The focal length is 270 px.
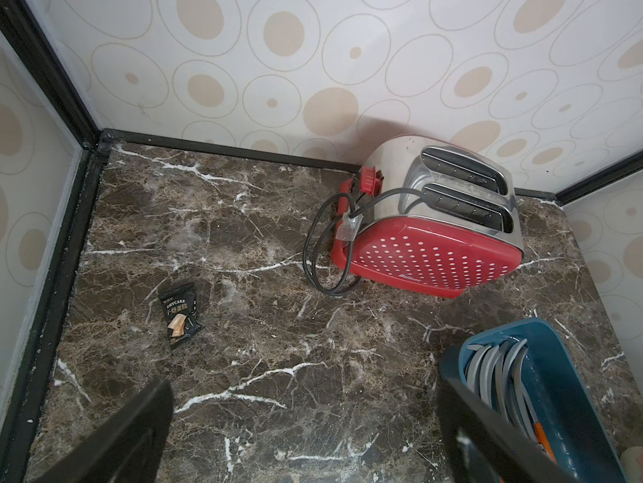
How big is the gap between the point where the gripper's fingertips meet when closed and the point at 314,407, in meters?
0.375

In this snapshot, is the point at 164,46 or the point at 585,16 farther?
the point at 585,16

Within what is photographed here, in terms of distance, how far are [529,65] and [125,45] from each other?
63.8cm

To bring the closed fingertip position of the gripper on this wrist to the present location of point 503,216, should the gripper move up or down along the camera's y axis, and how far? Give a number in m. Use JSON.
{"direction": "up", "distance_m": 0.086}

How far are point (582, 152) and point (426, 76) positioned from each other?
505 millimetres

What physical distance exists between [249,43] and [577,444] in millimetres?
842

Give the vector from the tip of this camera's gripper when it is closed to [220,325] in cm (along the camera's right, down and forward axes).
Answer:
(-15.4, 7.3, 32.1)

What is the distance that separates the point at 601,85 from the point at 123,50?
809 millimetres

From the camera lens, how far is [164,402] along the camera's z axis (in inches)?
3.36

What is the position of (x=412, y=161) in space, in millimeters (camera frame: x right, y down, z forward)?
(131, -109, 402)

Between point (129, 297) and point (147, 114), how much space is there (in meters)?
0.310

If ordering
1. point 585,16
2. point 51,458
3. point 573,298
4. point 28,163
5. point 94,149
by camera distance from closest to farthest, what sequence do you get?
point 51,458, point 28,163, point 585,16, point 94,149, point 573,298

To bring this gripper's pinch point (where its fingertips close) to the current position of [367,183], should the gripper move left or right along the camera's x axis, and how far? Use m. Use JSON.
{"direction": "right", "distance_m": 0.073}

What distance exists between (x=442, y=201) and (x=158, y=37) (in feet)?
1.542

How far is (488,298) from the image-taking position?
23.84 inches

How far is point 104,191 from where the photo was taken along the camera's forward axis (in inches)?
16.96

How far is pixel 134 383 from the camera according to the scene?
35.7cm

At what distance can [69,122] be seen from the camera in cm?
43.4

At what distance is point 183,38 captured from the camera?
37.6cm

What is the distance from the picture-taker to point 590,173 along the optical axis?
0.770m

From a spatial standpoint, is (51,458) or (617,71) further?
(617,71)

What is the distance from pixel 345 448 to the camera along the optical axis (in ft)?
1.355

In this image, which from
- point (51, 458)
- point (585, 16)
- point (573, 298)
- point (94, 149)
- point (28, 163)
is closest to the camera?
point (51, 458)

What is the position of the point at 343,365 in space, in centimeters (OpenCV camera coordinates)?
(3.4, 19.4, 45.6)

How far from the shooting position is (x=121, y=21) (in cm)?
34.6

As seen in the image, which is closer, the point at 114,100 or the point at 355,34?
the point at 355,34

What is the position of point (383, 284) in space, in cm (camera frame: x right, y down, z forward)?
(12.0, 7.9, 53.6)
